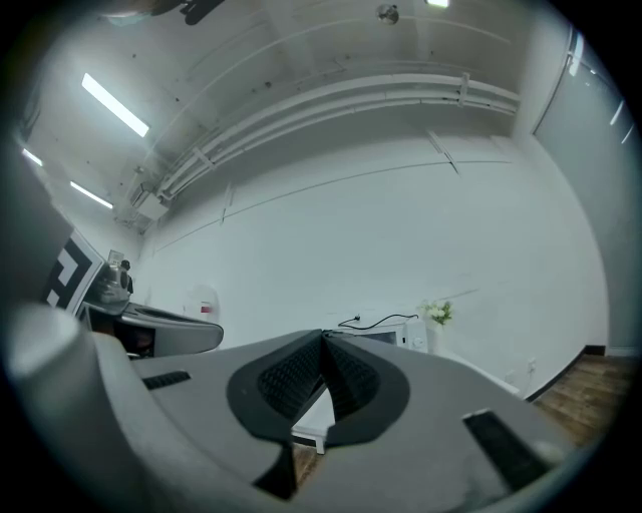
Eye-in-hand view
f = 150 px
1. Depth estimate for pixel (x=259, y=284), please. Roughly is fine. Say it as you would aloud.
four feet
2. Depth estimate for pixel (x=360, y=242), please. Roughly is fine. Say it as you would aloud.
four feet
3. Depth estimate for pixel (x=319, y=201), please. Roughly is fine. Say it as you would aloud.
five feet
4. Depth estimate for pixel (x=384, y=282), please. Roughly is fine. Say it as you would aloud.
three feet
